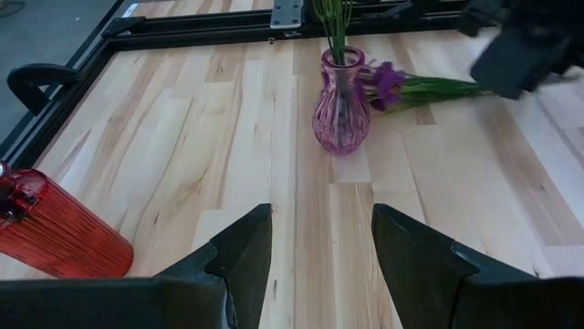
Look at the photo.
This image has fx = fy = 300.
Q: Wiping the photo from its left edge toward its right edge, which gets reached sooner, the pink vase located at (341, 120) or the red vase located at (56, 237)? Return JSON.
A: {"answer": "the red vase"}
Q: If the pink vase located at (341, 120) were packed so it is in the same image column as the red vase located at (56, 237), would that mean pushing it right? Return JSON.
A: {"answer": "no"}
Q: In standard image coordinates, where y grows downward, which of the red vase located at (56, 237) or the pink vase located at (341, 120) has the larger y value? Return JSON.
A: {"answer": "the red vase"}
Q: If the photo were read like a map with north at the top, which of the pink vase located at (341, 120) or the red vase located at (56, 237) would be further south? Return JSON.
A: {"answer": "the red vase"}
